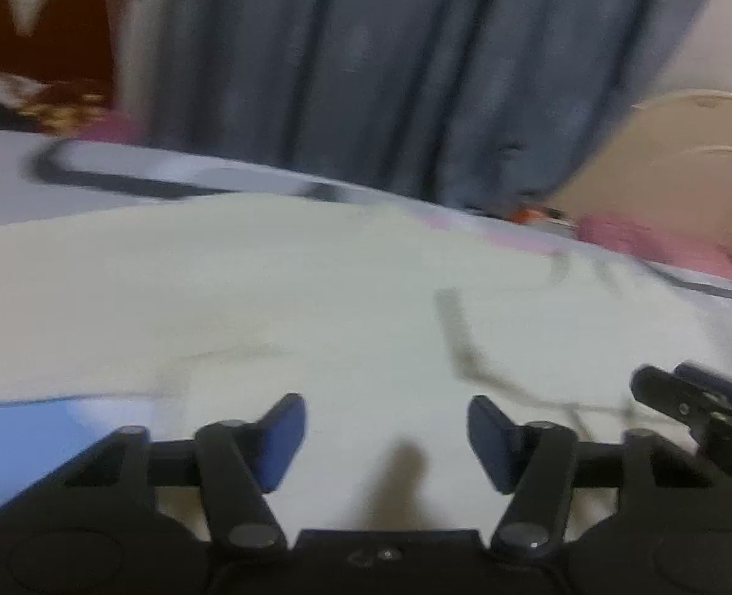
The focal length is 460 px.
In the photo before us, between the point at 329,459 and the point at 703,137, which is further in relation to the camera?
the point at 703,137

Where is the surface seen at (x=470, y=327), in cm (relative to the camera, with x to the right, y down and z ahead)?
(5.7, 1.7, 24.8)

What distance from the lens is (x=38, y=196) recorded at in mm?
229

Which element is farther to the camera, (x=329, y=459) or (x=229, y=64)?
(x=229, y=64)

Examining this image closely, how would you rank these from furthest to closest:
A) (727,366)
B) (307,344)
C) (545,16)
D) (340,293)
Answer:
(545,16) → (727,366) → (340,293) → (307,344)

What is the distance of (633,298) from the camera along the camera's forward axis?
1.088ft

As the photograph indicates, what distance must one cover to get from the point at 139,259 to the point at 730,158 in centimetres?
188.3

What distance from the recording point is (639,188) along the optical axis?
1.345 metres

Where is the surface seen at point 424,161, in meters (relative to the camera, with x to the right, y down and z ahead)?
(0.159, -0.376, 1.223)

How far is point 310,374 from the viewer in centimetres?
19.3

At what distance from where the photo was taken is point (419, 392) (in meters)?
0.201

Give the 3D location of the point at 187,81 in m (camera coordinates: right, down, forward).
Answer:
(-0.457, -0.543, 1.001)

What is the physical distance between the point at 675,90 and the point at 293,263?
1.505 metres

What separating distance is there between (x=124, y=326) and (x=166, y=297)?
0.027 metres

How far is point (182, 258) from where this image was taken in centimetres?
22.8

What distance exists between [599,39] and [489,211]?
1.961ft

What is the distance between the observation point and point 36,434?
0.135 m

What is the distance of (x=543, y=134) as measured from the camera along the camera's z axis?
3.703ft

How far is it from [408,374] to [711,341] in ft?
0.993

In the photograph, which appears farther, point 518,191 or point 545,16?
point 518,191

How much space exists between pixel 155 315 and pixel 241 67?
3.242 feet

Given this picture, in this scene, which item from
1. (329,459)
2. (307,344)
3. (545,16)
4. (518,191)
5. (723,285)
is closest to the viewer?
(329,459)

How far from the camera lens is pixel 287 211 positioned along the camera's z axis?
0.291 meters
